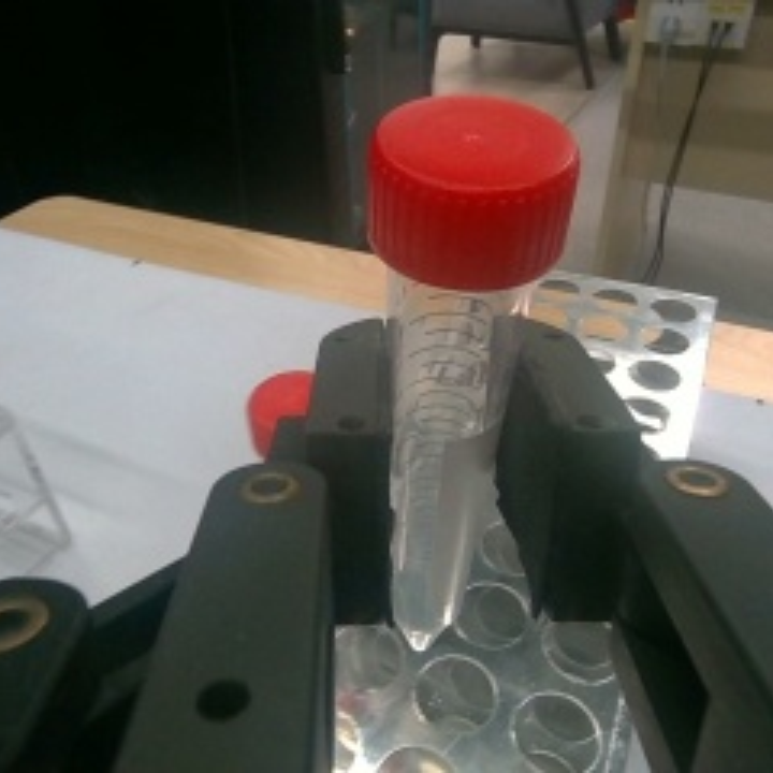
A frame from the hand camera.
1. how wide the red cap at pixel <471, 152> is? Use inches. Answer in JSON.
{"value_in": 0.7}
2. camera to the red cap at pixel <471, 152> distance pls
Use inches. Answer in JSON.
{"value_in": 2.3}
